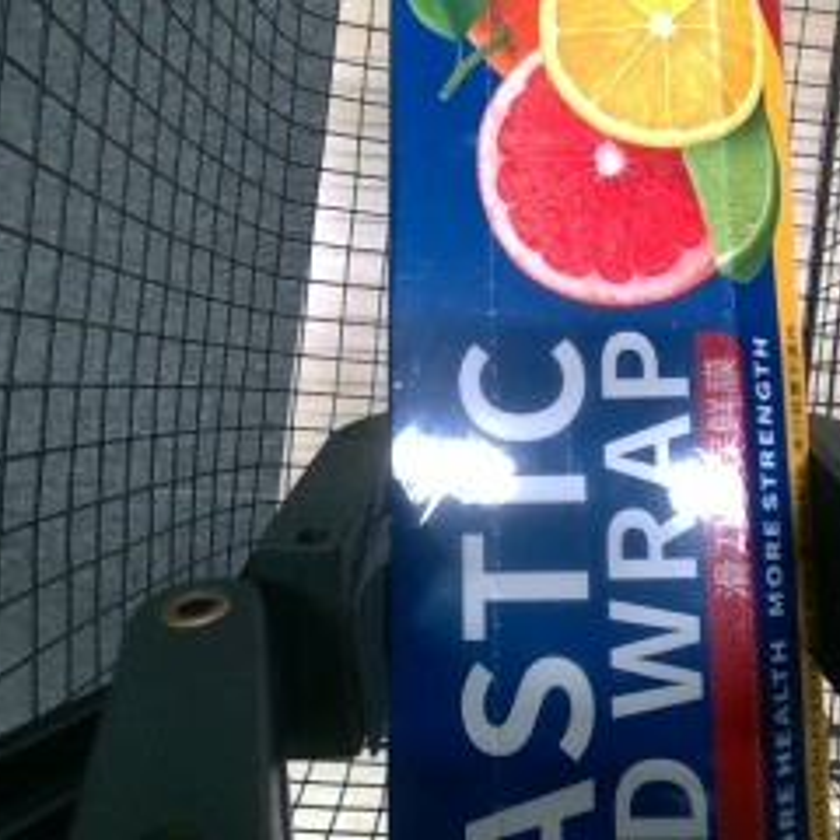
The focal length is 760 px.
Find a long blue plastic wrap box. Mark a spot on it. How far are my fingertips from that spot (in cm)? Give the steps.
Where the fingertips would meet: at (583, 470), depth ≈ 11.4 cm
Long blue plastic wrap box: at (589, 435), depth ≈ 7.2 cm
Ahead = object depth - fingertip depth = 7.2 - 11.4 = -4.2 cm
Right of the fingertips ≈ -0.3 cm
Down from the fingertips ≈ -0.6 cm
Total distance = sqrt(ahead^2 + right^2 + down^2) = sqrt((-4.2)^2 + (-0.3)^2 + (-0.6)^2) = 4.3 cm
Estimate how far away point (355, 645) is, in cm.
6.9
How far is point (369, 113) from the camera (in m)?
0.300
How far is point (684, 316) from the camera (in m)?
0.073
